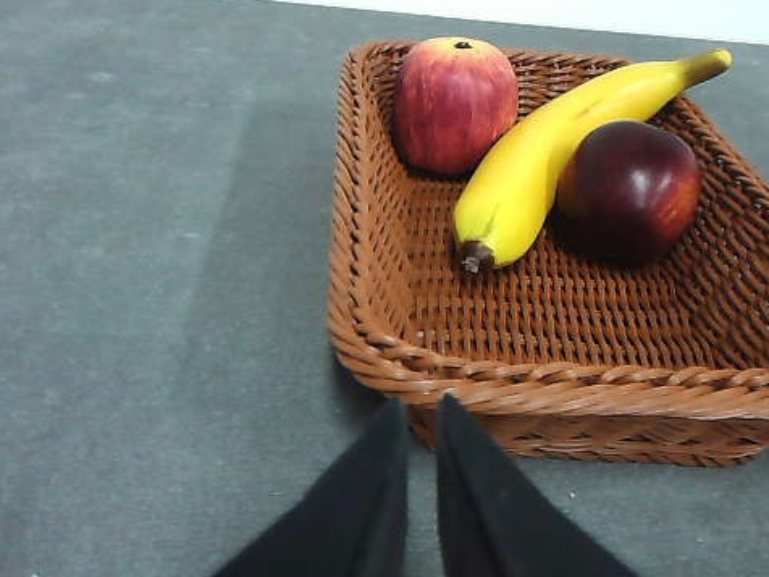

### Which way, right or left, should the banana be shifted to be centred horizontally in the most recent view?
left

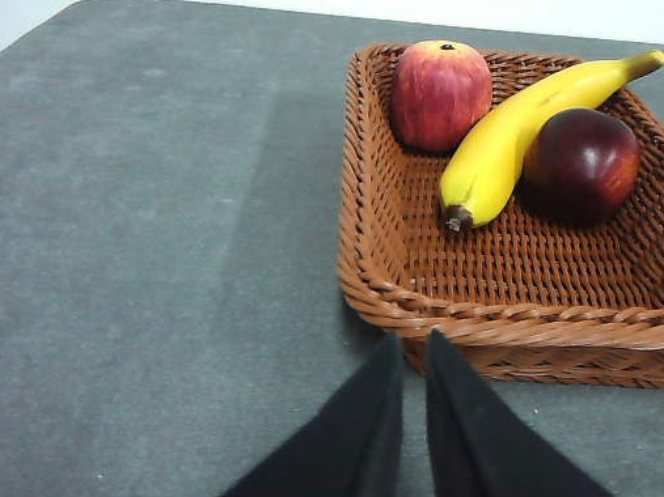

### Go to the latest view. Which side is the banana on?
right

